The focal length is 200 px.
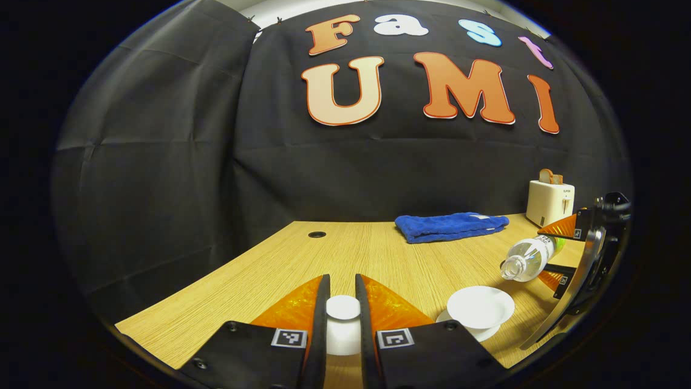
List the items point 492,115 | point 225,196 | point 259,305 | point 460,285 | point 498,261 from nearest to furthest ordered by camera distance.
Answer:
1. point 259,305
2. point 460,285
3. point 498,261
4. point 492,115
5. point 225,196

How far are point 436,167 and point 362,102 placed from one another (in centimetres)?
37.6

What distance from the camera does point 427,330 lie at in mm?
63

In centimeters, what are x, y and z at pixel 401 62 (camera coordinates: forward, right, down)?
(55.9, 21.8, -57.3)

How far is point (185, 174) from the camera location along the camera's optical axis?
18.10 inches

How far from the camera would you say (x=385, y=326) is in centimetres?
7.8

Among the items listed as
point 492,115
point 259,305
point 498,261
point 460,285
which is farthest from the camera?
point 492,115

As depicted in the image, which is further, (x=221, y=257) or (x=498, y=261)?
(x=221, y=257)

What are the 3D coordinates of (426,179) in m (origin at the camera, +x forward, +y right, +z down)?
(0.644, 0.287, -0.059)

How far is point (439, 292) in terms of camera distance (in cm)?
27.3

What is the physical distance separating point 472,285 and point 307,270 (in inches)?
13.34

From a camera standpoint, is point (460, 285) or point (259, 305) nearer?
point (259, 305)

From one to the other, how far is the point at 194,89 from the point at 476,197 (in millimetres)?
1135

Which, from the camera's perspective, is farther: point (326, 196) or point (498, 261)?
point (326, 196)

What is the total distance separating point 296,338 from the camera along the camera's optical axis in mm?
61

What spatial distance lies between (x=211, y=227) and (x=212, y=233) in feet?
0.092

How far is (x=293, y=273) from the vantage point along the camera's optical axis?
36.2 centimetres

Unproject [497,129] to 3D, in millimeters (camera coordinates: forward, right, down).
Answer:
(511, 561, -270)

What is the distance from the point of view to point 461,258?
38.6 centimetres

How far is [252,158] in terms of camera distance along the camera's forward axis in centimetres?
73.7

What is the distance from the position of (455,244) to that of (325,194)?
50.1cm

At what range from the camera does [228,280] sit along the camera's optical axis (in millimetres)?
297

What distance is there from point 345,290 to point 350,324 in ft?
0.802
